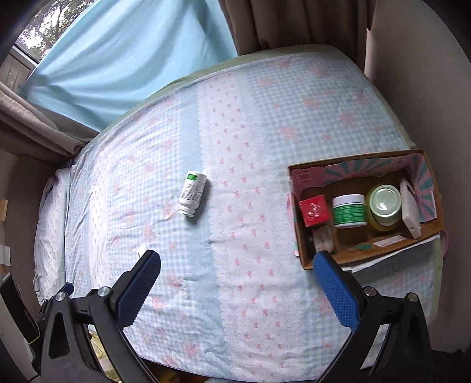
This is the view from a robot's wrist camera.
For the white pill bottle to get to the red carton seen at (314, 210), it must be dragged across the image to the right.
versus the red carton seen at (314, 210), the white pill bottle in camera depth: farther
